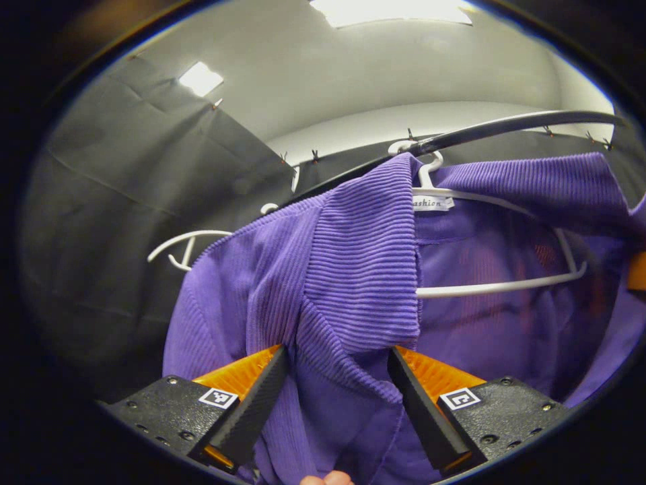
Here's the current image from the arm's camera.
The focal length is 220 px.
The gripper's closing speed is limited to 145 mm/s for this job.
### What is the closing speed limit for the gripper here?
The gripper's closing speed is limited to 145 mm/s.

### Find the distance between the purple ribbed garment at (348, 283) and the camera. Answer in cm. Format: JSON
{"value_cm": 12.8}

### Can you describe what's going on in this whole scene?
A purple corduroy garment is on a white hanger by a dark rail, with two black and orange gripper jaws reaching towards its front. Dark cloth hangs behind it, and bright lights shine from a pale ceiling. A bit of someone's fingers shows at the bottom edge.

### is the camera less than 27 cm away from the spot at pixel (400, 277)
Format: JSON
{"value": true}

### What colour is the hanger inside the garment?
The hanger is white.

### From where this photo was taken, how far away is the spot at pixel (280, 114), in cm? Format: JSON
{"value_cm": 155.0}

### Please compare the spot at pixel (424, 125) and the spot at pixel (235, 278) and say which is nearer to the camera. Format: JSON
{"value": "spot at pixel (235, 278)"}

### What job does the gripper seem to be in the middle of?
Handling clothing on a hanger

